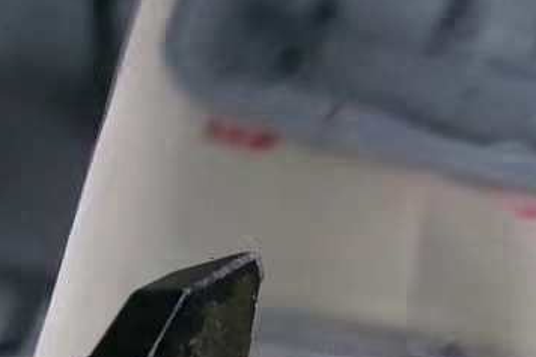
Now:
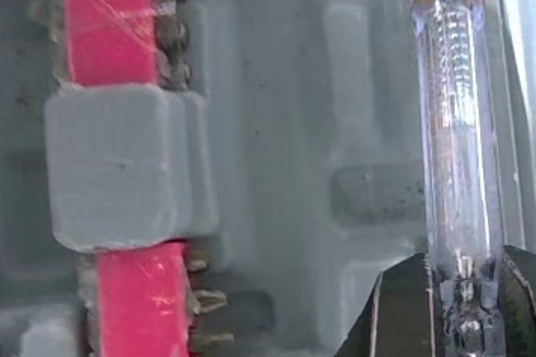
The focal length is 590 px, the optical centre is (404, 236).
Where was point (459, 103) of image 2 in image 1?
out of view
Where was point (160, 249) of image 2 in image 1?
out of view
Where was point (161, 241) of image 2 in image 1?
out of view
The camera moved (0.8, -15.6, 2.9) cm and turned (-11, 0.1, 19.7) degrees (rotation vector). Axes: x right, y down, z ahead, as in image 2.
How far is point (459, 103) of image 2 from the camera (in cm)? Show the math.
Same point in image 1: out of view, so can't triangulate
Estimated depth ≈ 10.4 cm
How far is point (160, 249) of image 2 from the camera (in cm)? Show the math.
Same point in image 1: out of view, so can't triangulate
Estimated depth ≈ 10.7 cm
